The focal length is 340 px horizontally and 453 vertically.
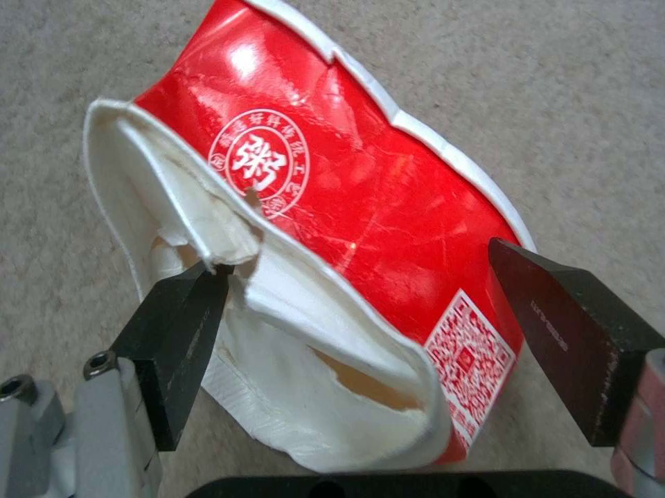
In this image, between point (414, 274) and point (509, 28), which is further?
point (509, 28)

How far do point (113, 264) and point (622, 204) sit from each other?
0.724 ft

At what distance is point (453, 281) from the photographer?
123mm

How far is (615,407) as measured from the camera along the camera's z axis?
0.077 meters

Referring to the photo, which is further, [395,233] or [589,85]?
[589,85]

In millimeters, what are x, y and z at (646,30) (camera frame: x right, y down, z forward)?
(163, -86, 174)

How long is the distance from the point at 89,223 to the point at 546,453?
0.630ft

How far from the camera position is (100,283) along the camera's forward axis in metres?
0.127

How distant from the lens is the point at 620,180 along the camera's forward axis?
0.156m

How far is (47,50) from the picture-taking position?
0.145 m

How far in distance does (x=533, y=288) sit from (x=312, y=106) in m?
0.089

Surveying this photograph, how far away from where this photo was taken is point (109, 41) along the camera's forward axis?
0.486 feet

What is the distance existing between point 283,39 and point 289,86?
1.7 cm

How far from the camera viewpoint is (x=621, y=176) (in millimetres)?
156

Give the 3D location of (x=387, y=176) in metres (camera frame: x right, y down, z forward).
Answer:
(0.020, -0.021, 0.128)

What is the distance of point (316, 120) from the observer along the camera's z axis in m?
0.126
